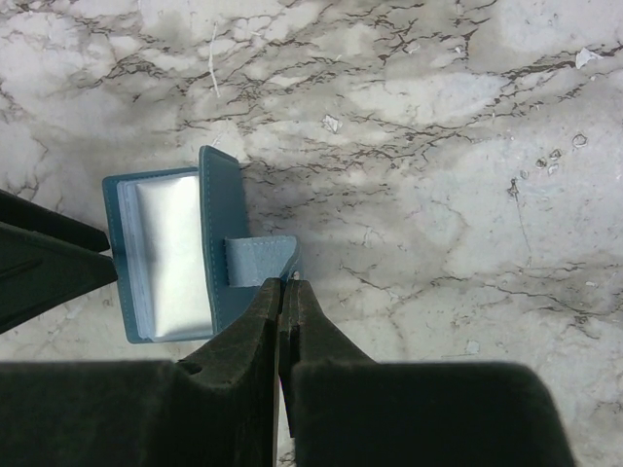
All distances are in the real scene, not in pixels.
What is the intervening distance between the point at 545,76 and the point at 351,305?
5.92 inches

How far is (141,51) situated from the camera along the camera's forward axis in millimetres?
263

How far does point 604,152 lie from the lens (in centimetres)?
19.6

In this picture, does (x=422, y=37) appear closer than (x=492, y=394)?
No

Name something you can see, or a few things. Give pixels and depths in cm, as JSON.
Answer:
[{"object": "strap", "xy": [256, 261], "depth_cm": 19.4}]

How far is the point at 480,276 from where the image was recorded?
0.714 ft

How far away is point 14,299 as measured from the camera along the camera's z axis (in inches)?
7.60

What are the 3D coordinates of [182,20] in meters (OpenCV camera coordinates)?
(-0.078, -0.129, 0.253)

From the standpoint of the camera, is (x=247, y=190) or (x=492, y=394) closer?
(x=492, y=394)

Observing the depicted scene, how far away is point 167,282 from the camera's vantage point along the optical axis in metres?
0.242

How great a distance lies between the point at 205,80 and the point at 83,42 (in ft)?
0.319

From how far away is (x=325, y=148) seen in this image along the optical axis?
0.771 ft

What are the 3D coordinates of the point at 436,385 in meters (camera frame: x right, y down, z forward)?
(0.010, 0.012, 0.033)

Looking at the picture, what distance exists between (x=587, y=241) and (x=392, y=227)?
0.304 ft

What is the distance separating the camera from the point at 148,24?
0.260 metres

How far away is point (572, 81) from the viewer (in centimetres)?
19.7

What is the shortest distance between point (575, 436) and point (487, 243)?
0.107 m

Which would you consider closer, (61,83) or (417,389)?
(417,389)
